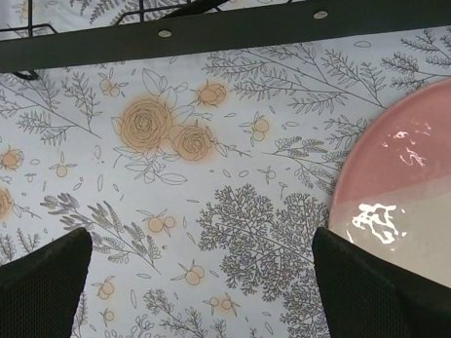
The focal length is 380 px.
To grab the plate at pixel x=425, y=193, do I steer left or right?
right
